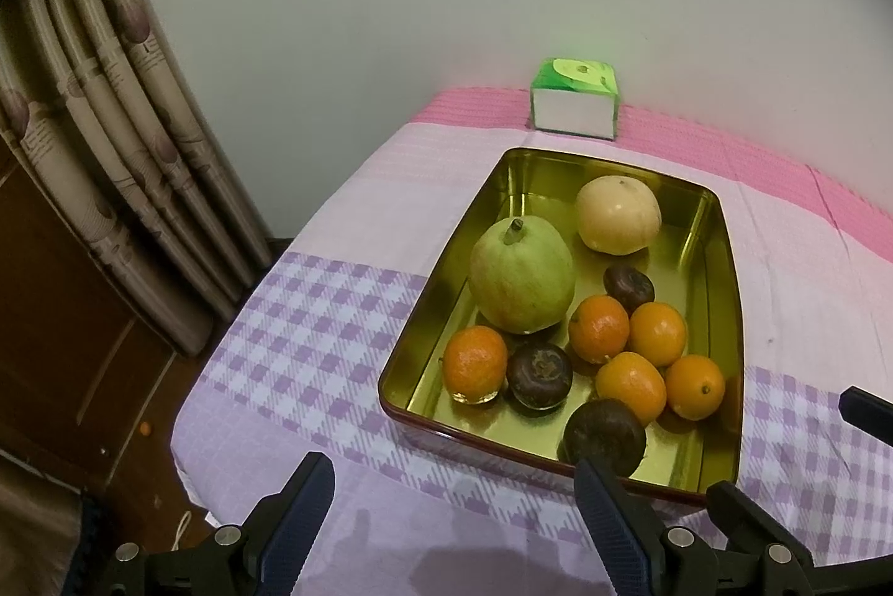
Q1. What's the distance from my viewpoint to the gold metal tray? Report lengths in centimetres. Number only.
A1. 19.0

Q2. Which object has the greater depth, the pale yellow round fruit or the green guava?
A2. pale yellow round fruit

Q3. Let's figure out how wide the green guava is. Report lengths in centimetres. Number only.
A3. 6.2

